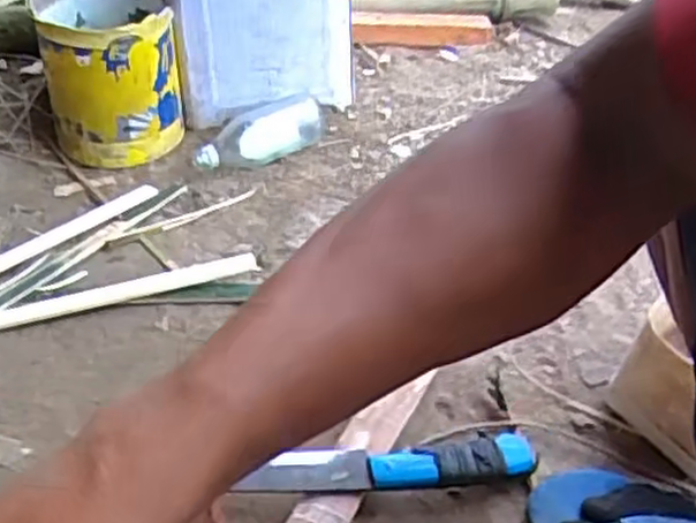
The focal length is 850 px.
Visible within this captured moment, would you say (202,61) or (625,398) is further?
(202,61)

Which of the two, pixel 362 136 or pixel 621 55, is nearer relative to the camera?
pixel 621 55

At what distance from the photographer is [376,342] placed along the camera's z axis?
29.4cm

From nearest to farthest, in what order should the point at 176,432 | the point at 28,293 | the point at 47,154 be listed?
1. the point at 176,432
2. the point at 28,293
3. the point at 47,154

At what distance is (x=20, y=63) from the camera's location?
4.118 feet

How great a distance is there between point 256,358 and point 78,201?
0.786m

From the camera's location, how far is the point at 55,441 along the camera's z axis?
709 millimetres

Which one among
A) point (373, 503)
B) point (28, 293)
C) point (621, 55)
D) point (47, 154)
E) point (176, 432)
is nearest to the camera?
point (176, 432)

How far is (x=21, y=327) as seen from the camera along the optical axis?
0.799 metres

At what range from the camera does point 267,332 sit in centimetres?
28.5

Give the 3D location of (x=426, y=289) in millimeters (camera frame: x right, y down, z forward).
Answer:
(27, 10, 299)

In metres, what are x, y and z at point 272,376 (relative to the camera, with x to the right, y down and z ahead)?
(-0.025, 0.037, 0.277)

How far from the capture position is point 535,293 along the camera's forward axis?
325mm

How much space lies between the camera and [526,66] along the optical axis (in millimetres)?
1370

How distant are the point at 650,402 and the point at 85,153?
2.275 feet

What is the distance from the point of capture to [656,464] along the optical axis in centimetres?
74.2

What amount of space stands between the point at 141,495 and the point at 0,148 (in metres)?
0.922

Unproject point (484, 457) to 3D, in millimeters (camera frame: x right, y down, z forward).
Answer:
(106, 156, 695)

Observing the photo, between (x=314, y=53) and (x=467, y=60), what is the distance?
31.5 centimetres

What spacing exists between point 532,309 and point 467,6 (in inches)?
47.30

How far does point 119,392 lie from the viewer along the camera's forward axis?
2.523 feet

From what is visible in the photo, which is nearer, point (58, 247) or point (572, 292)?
point (572, 292)
